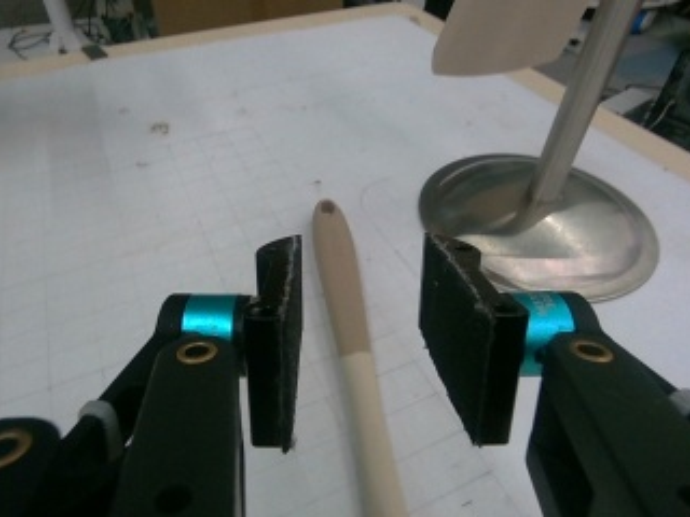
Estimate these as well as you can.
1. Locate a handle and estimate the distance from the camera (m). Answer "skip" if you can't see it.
x=341, y=291, 0.24 metres
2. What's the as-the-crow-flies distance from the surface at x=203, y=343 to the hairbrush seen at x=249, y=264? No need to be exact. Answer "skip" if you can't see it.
skip
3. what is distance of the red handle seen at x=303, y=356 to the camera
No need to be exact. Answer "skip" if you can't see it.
skip
